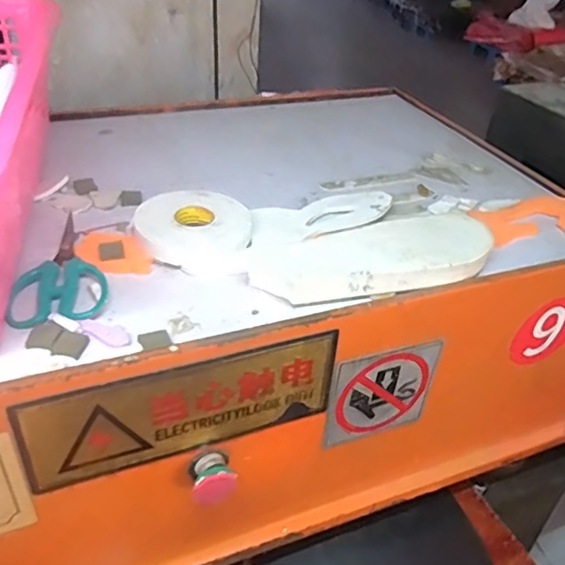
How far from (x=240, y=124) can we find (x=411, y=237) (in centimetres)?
41.0

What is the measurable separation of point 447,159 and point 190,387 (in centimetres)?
52.5

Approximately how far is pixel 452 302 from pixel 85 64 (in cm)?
126.3

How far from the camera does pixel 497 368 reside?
0.68 m

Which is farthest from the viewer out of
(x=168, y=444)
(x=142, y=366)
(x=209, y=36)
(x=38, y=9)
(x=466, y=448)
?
(x=209, y=36)

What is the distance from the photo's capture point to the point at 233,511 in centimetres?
65.4

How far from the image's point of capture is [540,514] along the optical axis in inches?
37.56

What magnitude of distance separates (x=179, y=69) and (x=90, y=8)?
0.25 m

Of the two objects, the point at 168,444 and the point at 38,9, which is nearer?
the point at 168,444

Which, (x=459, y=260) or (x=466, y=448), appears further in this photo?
(x=466, y=448)

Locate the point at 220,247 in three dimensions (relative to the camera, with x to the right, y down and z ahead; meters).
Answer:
(-0.063, -0.035, 0.601)

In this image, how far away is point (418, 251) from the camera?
1.897 feet

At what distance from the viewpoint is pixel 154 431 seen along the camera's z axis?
0.52 m

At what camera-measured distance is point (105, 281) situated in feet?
1.82

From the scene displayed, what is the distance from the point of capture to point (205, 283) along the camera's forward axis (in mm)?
568

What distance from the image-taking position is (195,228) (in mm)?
611

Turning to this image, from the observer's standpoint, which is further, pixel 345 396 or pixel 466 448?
pixel 466 448

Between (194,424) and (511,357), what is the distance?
37.8 cm

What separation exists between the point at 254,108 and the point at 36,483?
67.5 cm

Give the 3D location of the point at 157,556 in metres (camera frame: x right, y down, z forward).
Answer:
(-0.133, 0.292, 0.628)

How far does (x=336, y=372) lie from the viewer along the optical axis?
57.1 cm

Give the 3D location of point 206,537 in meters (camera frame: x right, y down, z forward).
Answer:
(-0.084, 0.279, 0.645)

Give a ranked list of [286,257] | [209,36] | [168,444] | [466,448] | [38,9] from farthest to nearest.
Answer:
1. [209,36]
2. [466,448]
3. [38,9]
4. [286,257]
5. [168,444]
